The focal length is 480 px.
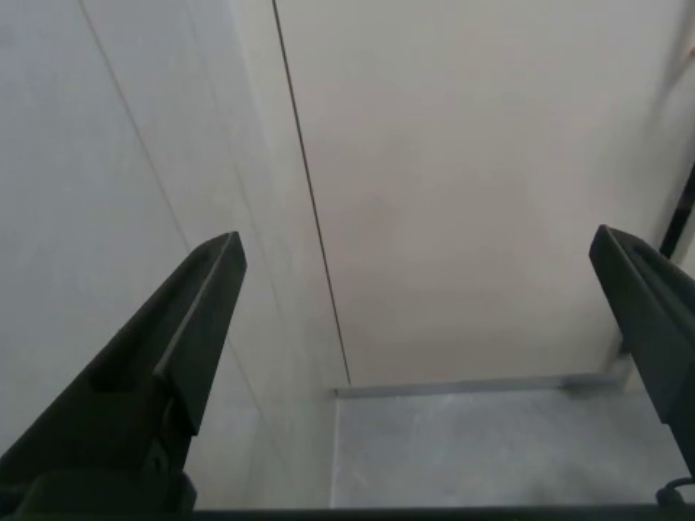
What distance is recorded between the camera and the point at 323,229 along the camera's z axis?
589 millimetres

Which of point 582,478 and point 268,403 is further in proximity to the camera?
point 582,478

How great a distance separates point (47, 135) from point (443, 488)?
688 mm

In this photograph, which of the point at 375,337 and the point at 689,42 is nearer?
the point at 689,42

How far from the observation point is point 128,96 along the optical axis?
255mm

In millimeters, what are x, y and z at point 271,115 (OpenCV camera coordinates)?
(-77, -150, 495)

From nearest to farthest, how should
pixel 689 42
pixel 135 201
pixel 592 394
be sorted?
pixel 135 201 → pixel 689 42 → pixel 592 394

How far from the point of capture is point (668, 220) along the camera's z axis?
21.68 inches

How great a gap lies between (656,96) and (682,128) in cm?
5.5

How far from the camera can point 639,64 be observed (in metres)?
0.427

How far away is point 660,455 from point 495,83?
63.0 cm

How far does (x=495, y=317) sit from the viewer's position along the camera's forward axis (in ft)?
2.218

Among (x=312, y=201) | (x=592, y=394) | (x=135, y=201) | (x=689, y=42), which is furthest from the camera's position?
(x=592, y=394)

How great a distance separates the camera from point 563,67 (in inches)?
17.11

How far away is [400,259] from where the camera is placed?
613 millimetres

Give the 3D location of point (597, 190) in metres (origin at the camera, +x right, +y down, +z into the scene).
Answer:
(0.290, -0.082, 0.525)

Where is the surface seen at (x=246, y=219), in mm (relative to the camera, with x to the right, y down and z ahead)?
(-88, -37, 428)

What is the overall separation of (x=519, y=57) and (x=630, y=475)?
0.626 metres

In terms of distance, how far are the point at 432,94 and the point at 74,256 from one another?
0.361m

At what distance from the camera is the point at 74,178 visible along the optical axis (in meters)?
0.212

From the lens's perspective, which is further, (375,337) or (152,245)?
(375,337)

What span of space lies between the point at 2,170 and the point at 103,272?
0.211ft

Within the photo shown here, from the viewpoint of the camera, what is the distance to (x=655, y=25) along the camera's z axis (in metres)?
0.403
